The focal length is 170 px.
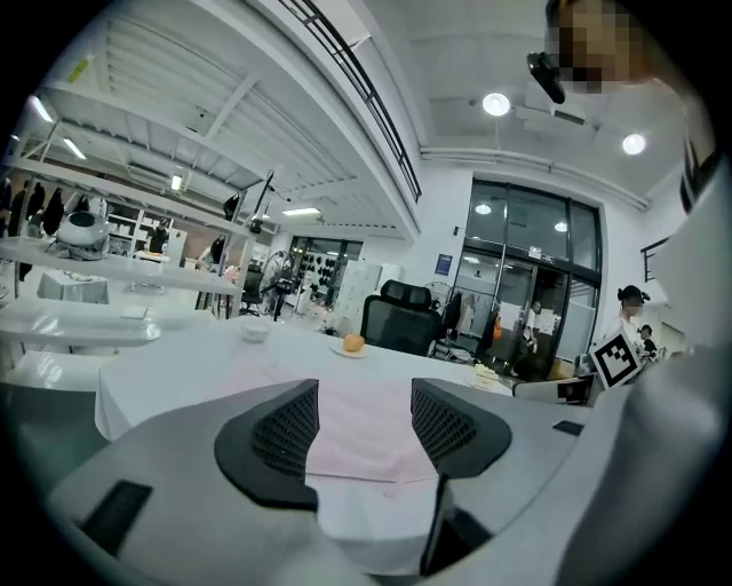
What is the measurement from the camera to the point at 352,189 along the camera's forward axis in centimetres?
265.3

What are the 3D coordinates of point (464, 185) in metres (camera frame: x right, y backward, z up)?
(2.503, -3.564, 2.715)

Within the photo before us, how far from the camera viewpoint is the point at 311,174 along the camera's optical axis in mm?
2596

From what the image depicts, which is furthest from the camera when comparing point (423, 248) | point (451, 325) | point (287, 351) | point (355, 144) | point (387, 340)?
point (423, 248)

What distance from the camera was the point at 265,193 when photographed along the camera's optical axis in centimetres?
105.9

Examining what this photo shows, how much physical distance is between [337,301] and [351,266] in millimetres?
979

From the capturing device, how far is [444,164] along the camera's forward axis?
12.437ft

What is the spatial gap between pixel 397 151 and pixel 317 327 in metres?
4.199

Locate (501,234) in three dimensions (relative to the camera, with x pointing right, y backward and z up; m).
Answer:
(3.219, -3.331, 1.412)

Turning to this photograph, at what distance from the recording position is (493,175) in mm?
3260

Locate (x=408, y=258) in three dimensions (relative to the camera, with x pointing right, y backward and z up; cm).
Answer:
(105.0, -404.6, 86.1)

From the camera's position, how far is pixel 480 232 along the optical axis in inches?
139.91

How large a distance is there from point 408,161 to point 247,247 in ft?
11.882

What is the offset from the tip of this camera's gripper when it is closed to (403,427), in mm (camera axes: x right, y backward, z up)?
(69, -185, -220)

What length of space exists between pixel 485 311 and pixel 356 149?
3869 millimetres

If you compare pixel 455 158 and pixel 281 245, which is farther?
pixel 281 245

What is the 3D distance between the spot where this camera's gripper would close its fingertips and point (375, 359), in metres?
0.564

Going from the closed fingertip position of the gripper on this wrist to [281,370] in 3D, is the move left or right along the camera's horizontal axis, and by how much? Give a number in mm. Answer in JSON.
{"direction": "left", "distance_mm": 220}

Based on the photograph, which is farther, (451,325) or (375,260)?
(375,260)

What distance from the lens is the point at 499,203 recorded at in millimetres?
3384

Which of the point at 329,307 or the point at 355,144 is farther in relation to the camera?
the point at 329,307

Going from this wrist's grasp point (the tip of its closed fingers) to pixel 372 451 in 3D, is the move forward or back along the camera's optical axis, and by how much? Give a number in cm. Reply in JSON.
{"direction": "forward", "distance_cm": 11.3}

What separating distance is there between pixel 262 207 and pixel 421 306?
1.353 m

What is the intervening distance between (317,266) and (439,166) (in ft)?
14.951

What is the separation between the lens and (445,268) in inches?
143.63

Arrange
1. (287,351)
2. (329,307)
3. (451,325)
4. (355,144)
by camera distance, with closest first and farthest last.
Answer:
(287,351)
(355,144)
(451,325)
(329,307)

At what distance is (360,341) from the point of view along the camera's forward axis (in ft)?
2.136
